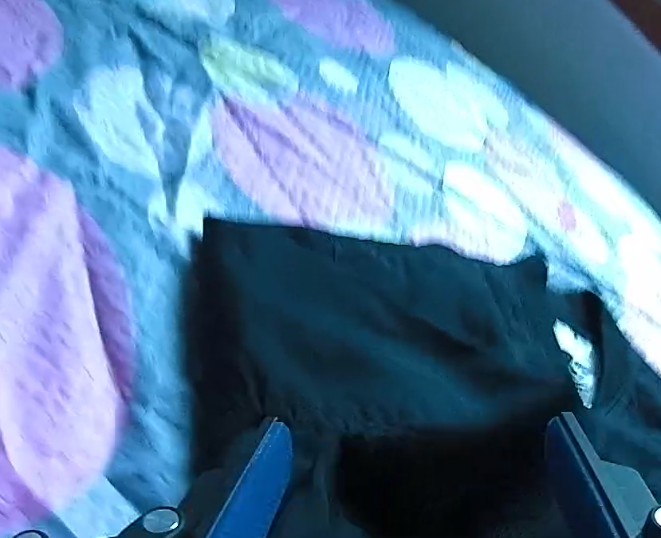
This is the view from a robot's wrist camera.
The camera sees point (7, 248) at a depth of 16.8 centimeters.
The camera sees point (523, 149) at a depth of 49.4 centimeters.
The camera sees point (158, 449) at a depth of 16.0 centimeters.
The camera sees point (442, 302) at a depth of 26.4 centimeters.
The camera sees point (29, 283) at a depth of 16.6 centimeters.
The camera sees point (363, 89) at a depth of 39.1 centimeters.
